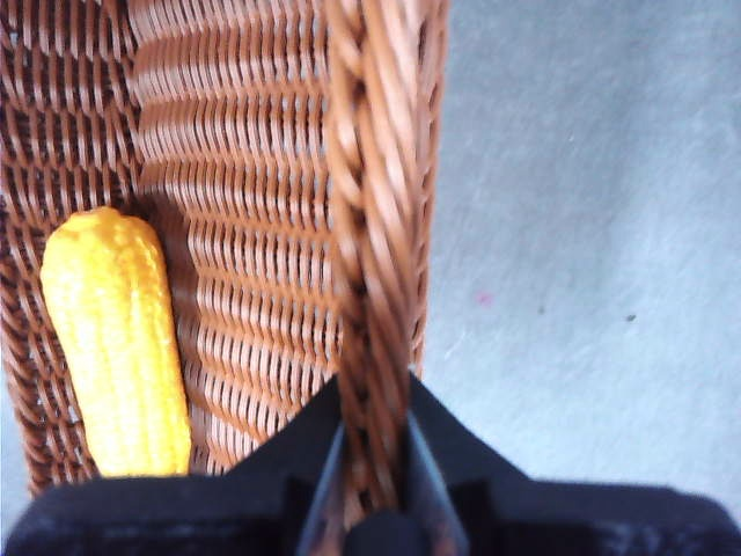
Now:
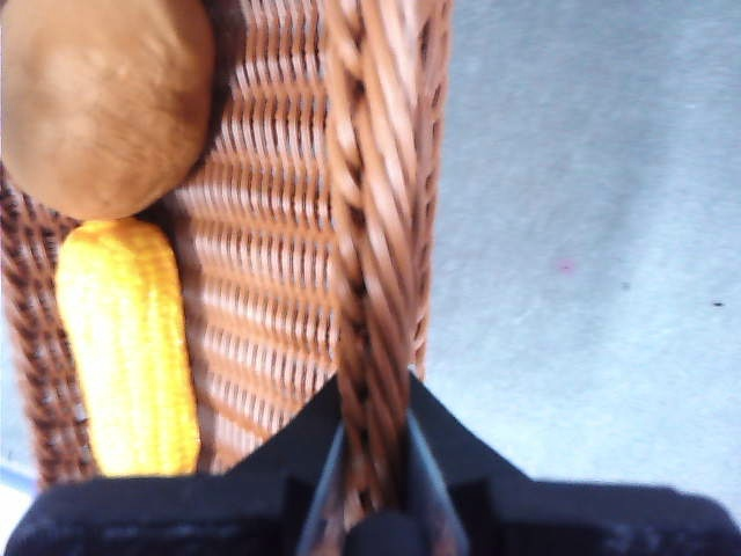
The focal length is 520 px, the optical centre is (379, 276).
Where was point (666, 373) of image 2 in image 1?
[593, 391]
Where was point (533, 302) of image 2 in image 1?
[459, 336]
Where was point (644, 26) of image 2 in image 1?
[524, 69]
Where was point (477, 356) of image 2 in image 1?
hidden
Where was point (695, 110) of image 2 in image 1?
[581, 140]
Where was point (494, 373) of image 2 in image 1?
hidden
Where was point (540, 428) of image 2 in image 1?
hidden
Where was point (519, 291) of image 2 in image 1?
[444, 326]
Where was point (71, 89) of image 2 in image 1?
out of view
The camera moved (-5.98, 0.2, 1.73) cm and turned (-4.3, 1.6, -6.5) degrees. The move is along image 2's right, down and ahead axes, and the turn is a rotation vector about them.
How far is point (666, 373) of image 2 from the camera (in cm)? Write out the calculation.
Match in image 1: (593, 391)
Lens distortion: small
Without the rotation = (593, 391) rotated by (4.3, -1.6, 6.5) degrees = (561, 372)
Disparity in x = 561 - 666 = -105 px
Pixels from centre = 561 - 379 = 182 px
Depth = (focal length · move right - pixels from centre · move ahead) / disparity = (520 · (-5.98) - 182 · 1.73) / (-105) = (-3109.6 - 314.86) / (-105) = -3424.46 / (-105) = 32.6 cm
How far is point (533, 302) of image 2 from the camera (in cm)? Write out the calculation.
Match in image 1: (459, 336)
Lens distortion: small
Without the rotation = (459, 336) rotated by (4.3, -1.6, 6.5) degrees = (439, 304)
Disparity in x = 439 - 533 = -94 px
Pixels from centre = 439 - 379 = 60 px
Depth = (focal length · move right - pixels from centre · move ahead) / disparity = (520 · (-5.98) - 60 · 1.73) / (-94) = (-3109.6 - 103.8) / (-94) = -3213.4 / (-94) = 34.2 cm
